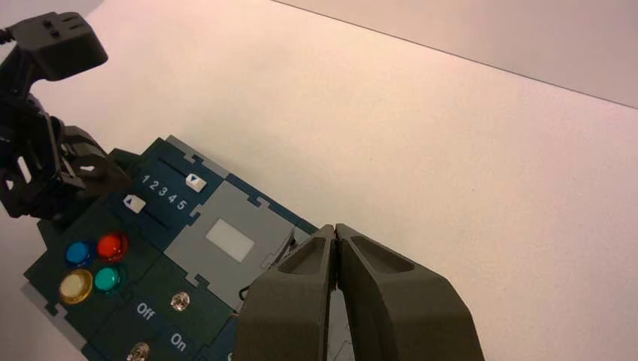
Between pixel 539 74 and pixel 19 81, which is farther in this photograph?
pixel 539 74

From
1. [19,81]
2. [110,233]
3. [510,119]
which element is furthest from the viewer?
[510,119]

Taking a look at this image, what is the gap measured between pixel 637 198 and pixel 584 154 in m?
0.08

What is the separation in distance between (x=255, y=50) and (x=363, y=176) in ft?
1.02

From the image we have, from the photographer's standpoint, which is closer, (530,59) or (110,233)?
(110,233)

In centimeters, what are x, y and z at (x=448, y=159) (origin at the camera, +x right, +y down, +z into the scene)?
(18.2, -2.7, 44.6)

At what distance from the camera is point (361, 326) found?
103mm

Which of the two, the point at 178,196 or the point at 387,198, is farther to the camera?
the point at 387,198

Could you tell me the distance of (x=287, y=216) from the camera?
33.7 centimetres

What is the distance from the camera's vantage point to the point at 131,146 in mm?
495

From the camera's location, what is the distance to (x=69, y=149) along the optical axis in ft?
0.90

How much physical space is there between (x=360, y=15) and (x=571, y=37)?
31.3 centimetres

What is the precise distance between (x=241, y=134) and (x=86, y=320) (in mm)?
293

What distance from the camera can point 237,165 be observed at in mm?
466

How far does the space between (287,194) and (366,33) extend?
0.33m

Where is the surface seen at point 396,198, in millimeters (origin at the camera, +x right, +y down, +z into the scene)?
(105, 26, 427)

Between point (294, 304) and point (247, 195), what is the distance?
0.29m

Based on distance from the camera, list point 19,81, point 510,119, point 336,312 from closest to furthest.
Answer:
point 19,81 → point 336,312 → point 510,119

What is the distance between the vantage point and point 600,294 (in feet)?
1.18

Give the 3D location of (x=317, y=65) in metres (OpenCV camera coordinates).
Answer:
(-0.001, -0.192, 0.540)

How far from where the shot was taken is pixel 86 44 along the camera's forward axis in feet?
0.75

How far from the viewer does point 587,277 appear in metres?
0.37

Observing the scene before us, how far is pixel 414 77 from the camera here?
0.51 metres
